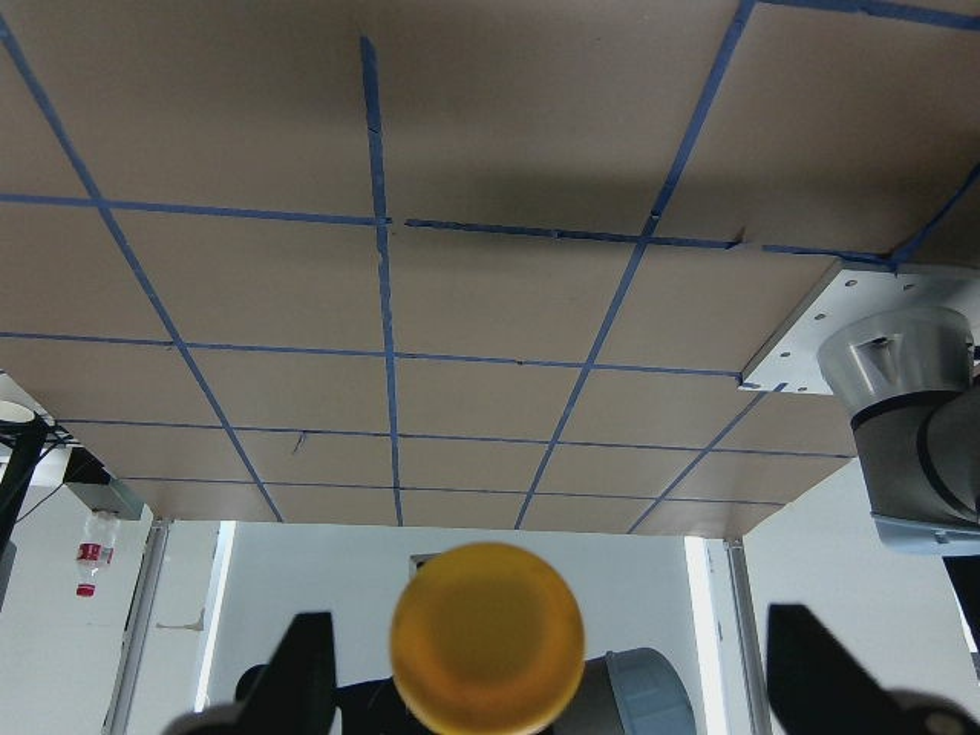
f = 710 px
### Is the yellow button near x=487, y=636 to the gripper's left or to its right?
left

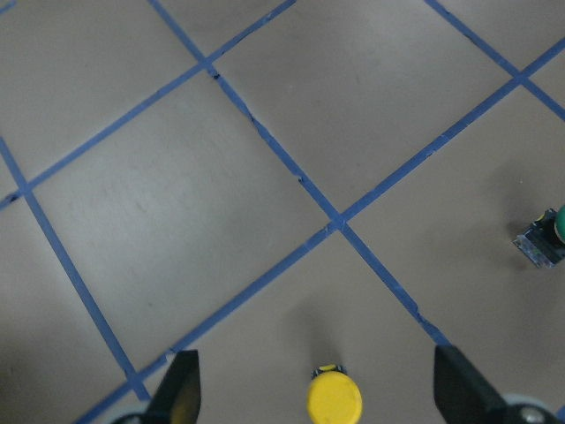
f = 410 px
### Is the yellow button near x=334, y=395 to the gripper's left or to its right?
right

